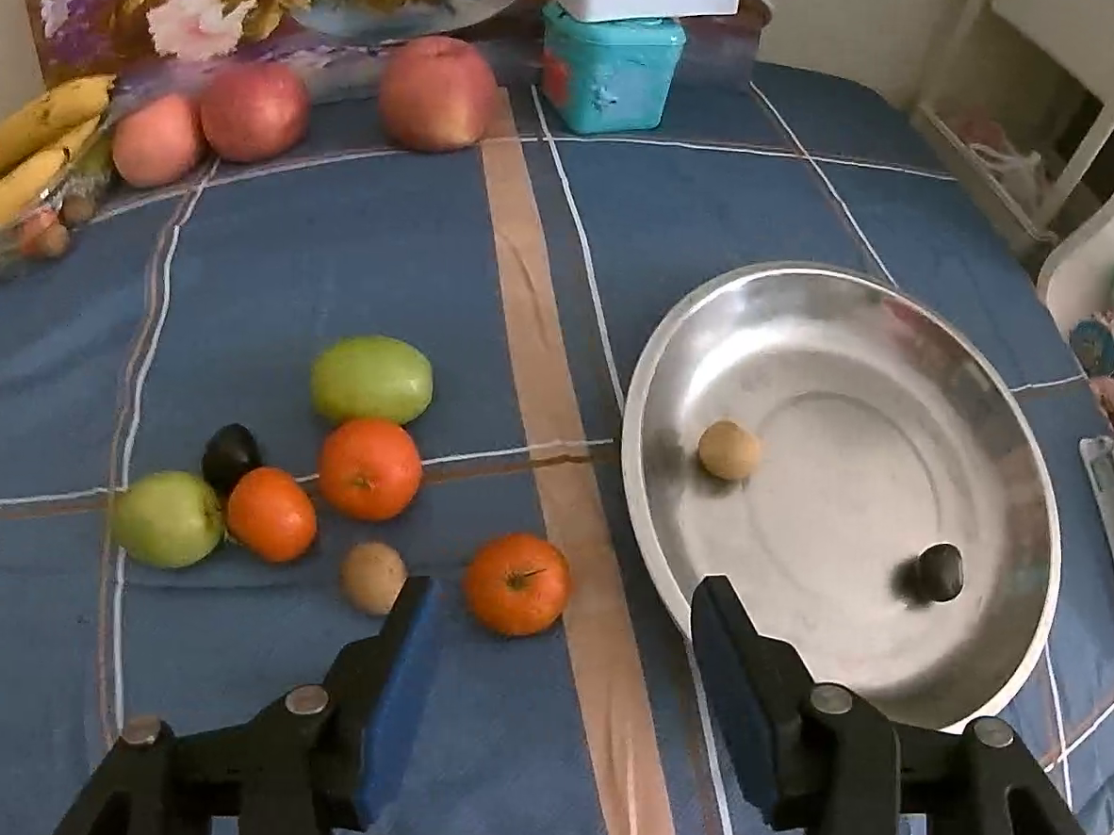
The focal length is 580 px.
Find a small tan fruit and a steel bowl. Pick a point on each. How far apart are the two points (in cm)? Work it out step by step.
Small tan fruit: at (727, 450), depth ≈ 23.5 cm
Steel bowl: at (991, 398), depth ≈ 25.3 cm
Difference in the image plane ≈ 16.7 cm
Depth difference = 25.3 − 23.5 = 1.8 cm
Total distance = √(difference in the image plane² + depth difference²) = √(16.7² + 1.8²) = 16.8 cm
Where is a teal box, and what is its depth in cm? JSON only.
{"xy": [614, 68], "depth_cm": 31.1}
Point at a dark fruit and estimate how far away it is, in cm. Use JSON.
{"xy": [230, 456], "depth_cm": 20.9}
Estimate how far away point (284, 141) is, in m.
0.32
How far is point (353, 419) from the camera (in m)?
0.21
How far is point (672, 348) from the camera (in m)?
0.24
